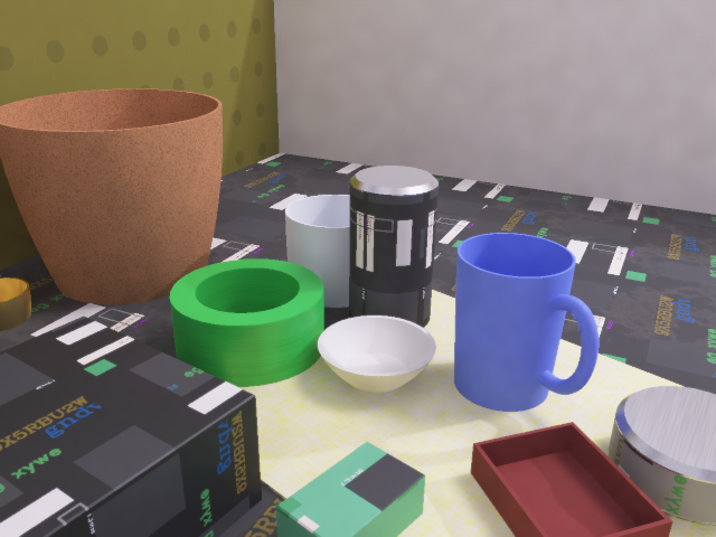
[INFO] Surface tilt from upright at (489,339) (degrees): 3
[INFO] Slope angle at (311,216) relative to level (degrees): 90
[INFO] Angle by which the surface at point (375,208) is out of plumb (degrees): 0
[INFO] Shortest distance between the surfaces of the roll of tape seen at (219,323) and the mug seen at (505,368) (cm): 9.7
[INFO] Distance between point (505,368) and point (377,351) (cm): 10.7
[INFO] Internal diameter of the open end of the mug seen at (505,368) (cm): 7.1
